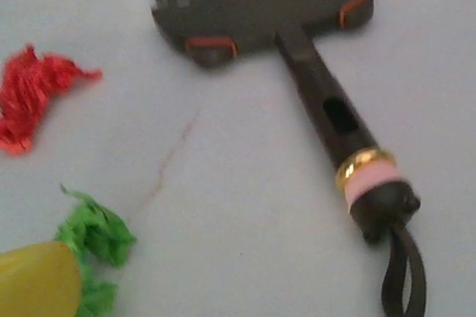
If the wrist turned the camera away from the green scrap at (88, 245), would it be turning right or left?
[A] right
[B] left

[A] right

If the photo were a map with north at the top, would the green scrap at (88, 245) be south of the red scrap at (29, 95)?
[A] no
[B] yes

[B] yes

Should a rope on the green scrap at (88, 245) be pulled leftwards to centre it in the frame?
[A] no
[B] yes

[A] no

If the picture were mirrored top-to-bottom, would the red scrap at (29, 95) then sit nearer the bottom edge than the green scrap at (88, 245)?
[A] yes
[B] no

[A] yes

